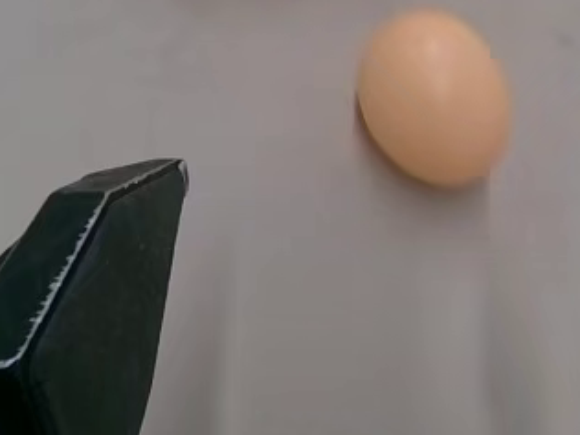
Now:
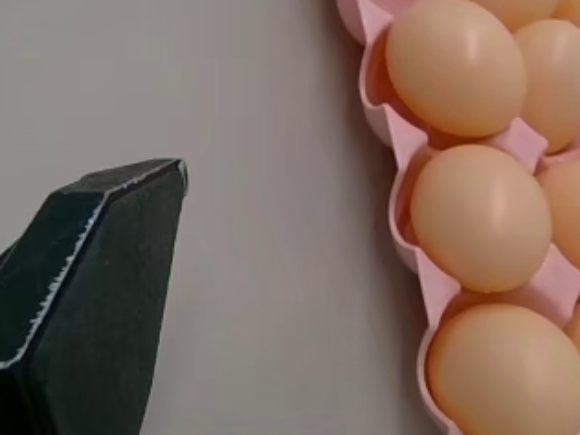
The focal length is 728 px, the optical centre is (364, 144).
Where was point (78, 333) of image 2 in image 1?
on the gripper
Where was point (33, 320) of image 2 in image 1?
on the gripper
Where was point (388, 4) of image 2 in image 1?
out of view
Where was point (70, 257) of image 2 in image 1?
on the gripper
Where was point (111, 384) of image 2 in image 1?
on the gripper
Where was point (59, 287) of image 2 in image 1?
on the gripper
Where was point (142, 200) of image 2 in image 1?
on the gripper
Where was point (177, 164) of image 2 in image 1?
on the gripper
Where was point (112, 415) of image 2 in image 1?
on the gripper
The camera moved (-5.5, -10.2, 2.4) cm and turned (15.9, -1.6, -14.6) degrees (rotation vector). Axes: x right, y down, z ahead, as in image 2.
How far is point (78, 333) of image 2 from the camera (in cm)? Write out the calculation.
Same point in image 1: it moves with the camera, so can't triangulate
Estimated depth ~ 6.5 cm
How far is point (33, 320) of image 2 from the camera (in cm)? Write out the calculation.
Same point in image 1: it moves with the camera, so can't triangulate
Estimated depth ~ 5.9 cm
